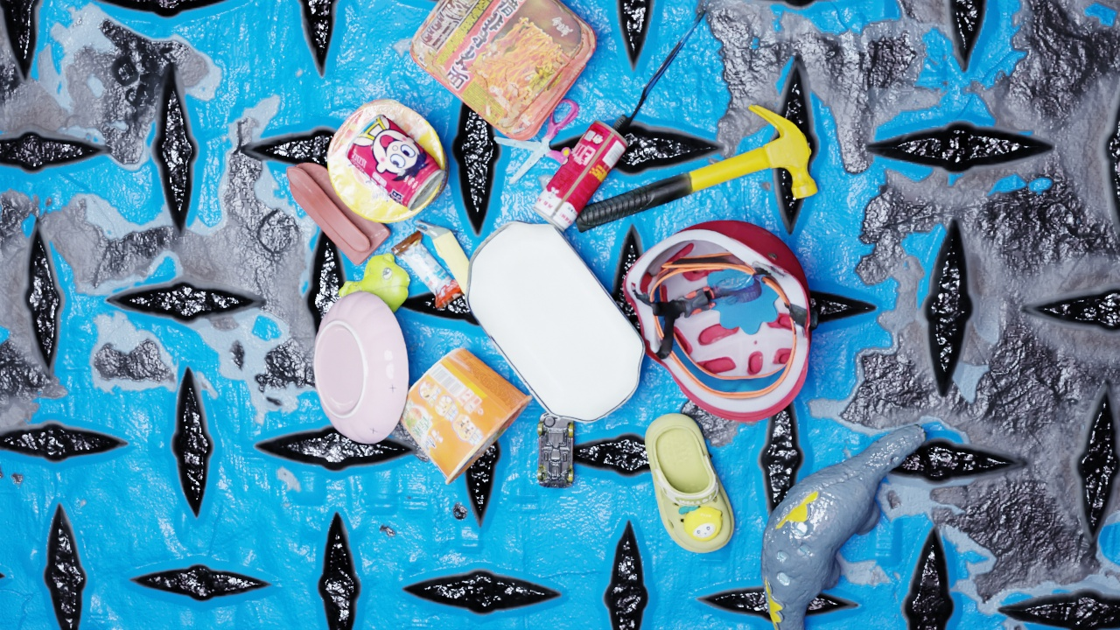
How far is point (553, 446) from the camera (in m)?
1.04
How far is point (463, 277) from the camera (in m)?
1.02
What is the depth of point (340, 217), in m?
0.99
